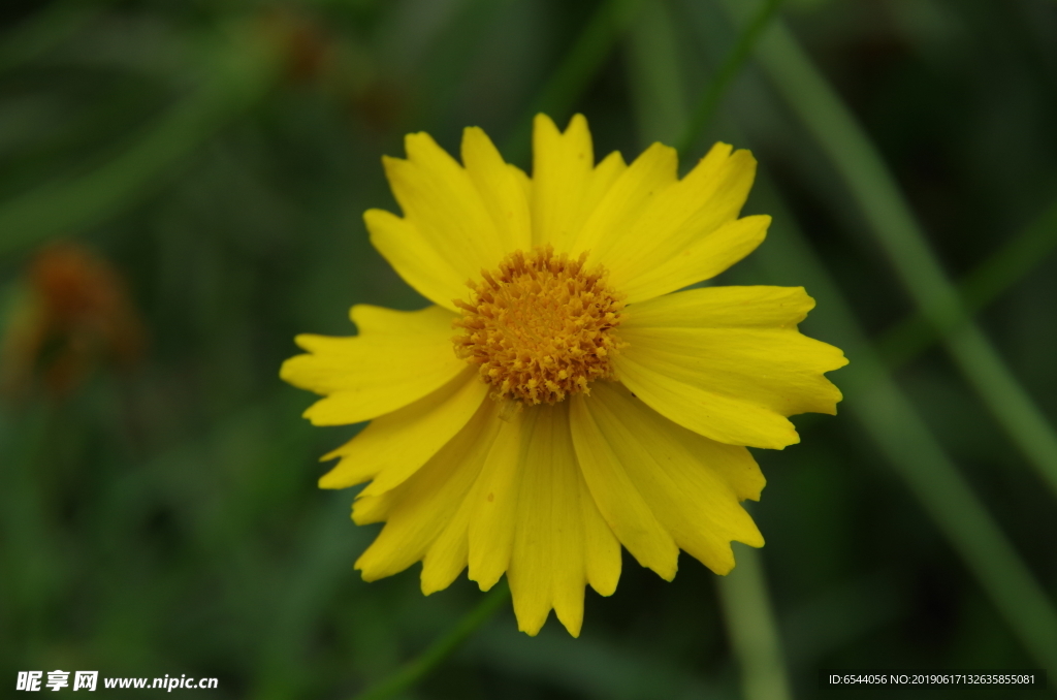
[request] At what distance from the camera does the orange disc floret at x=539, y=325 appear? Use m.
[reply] 0.120 meters
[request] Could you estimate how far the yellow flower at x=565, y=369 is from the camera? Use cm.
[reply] 11.8 centimeters
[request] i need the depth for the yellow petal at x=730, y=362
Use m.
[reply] 0.116 meters
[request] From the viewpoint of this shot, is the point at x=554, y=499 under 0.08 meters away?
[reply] No
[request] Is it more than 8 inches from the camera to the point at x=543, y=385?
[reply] No
